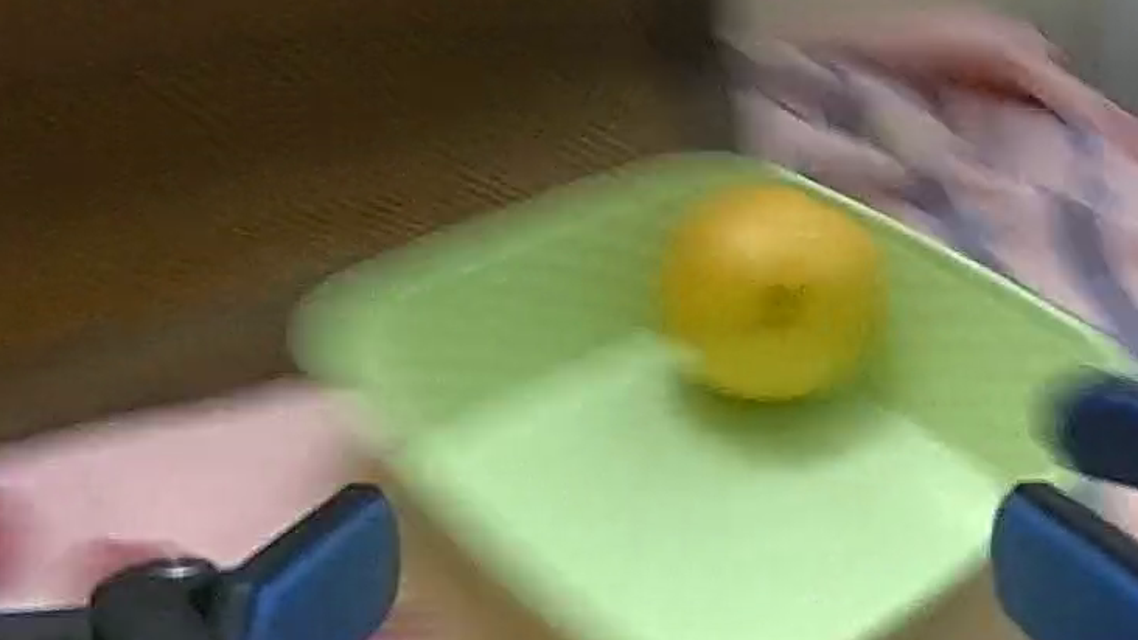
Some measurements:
Suppose the planner flips the frame vertically. Which side, left or right, holds the yellow fruit near (771, 277)?
right
If the photo were rotated 180 degrees, which side would the yellow fruit near (771, 277) end up on, right or left?
left
